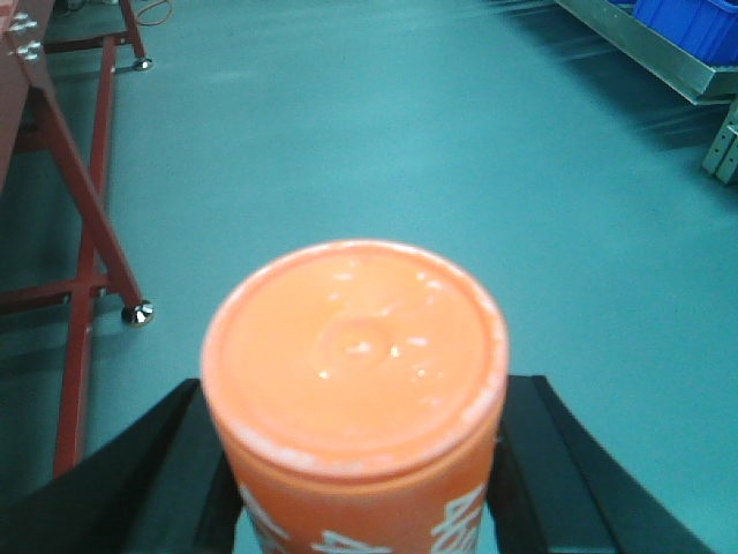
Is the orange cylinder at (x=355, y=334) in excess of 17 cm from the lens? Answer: No
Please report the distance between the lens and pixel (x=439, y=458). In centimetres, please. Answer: 8.5 cm
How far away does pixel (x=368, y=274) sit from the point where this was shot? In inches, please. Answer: 4.4 in
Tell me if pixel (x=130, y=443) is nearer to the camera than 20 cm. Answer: Yes
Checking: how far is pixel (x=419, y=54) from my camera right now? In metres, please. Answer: 2.404 m
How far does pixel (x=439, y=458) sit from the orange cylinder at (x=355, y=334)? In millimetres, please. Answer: 29 mm
